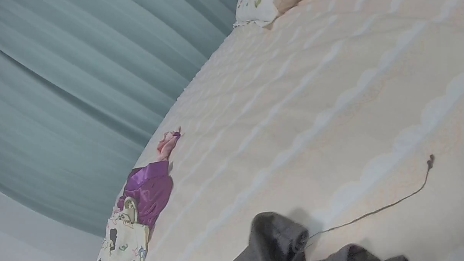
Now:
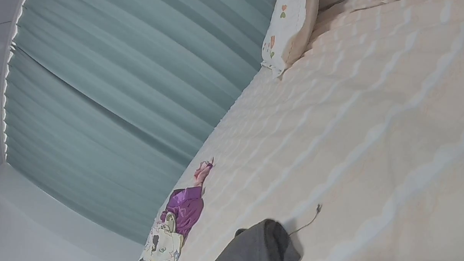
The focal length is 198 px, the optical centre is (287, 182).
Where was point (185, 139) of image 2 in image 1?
[143, 115]
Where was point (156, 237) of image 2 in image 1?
[114, 231]
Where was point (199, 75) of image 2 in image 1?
[160, 41]
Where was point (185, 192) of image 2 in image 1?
[147, 169]
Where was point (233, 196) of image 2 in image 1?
[223, 164]
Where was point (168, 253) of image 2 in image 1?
[132, 251]
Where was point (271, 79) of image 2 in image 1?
[253, 31]
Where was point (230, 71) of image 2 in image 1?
[198, 38]
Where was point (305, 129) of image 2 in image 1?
[339, 64]
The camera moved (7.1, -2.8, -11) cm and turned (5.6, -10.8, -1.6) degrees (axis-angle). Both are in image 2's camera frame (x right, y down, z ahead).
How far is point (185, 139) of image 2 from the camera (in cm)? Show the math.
In image 1: (143, 115)
Lens distortion: too large to triangulate
Estimated depth ≈ 167.8 cm
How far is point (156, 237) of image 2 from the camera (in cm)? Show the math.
In image 1: (114, 231)
Lens distortion: too large to triangulate
Estimated depth ≈ 53.7 cm
